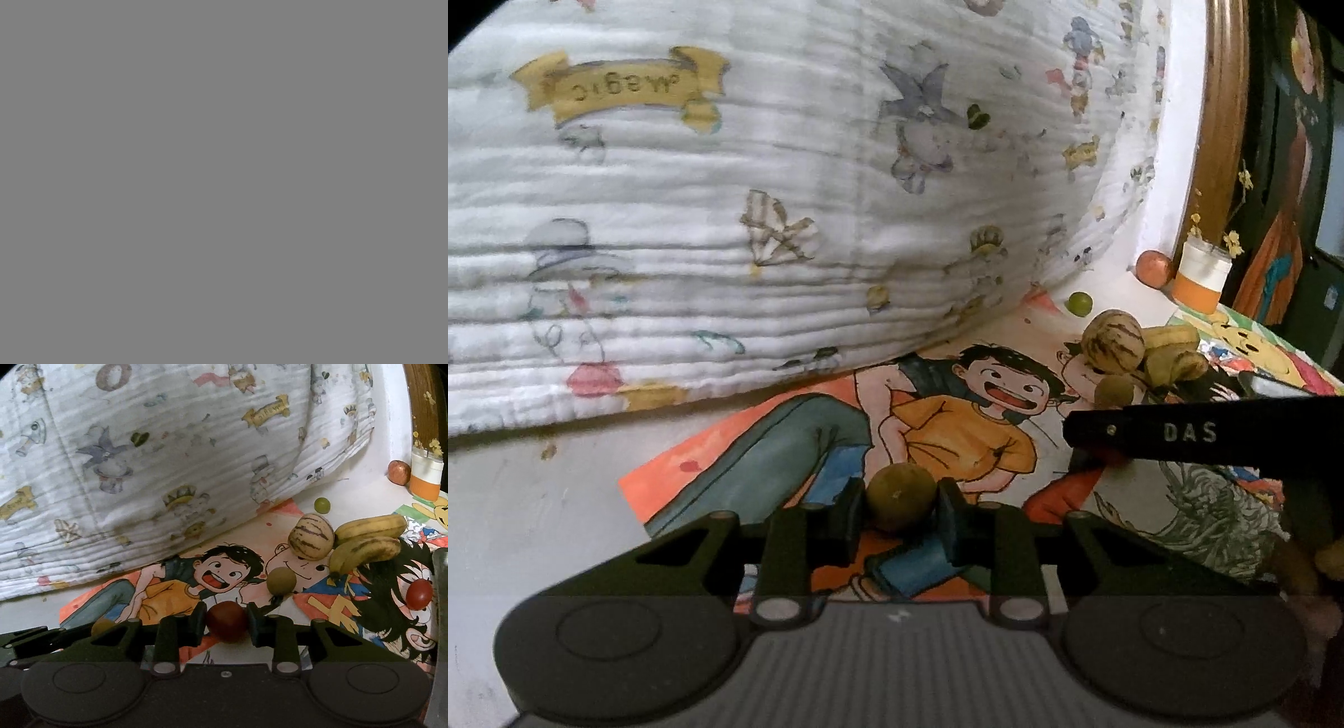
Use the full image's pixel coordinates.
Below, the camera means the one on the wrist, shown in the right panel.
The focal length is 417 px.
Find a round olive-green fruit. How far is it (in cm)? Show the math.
Pixel: (901, 498)
Endpoints: (890, 535), (909, 462)
Apparent size = √((909 - 890)² + (535 - 462)²) = 75 px
True size ≈ 2.7 cm
Depth = focal length · true size / apparent size = 417 · 2.7 / 75 = 15.0 cm
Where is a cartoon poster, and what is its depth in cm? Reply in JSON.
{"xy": [761, 449], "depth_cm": 18.4}
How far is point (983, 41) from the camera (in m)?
0.152
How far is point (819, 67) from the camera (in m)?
0.118
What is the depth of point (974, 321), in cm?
28.5
